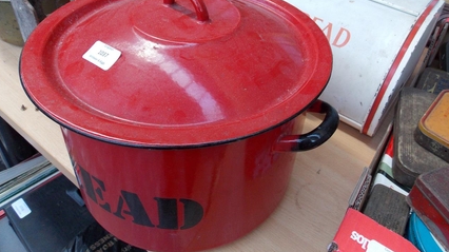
closest to lens, the vintage metal tin located at (357, 32) or the black side handle of pot located at (313, 134) - the black side handle of pot
d(the vintage metal tin located at (357, 32), the red enamel bread bin located at (181, 105)) - 33 centimeters
3D dist the black side handle of pot located at (313, 134) to the cardboard box located at (370, 246) - 12 centimeters
